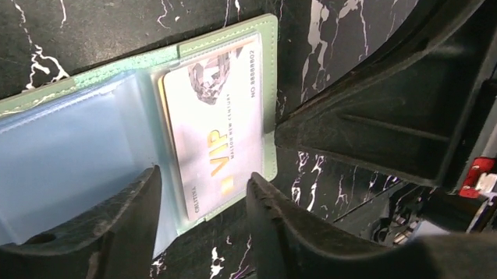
1. how much do we shift the wrist sideways to center the fingers on the pale credit card near <214, 86>
In millimeters, please. Digits only. Positive means right.
6
2. Along the gripper's pointing direction, how far is the fingertip plane from the pale credit card near <214, 86>? In millimeters, please. Digits only.
39
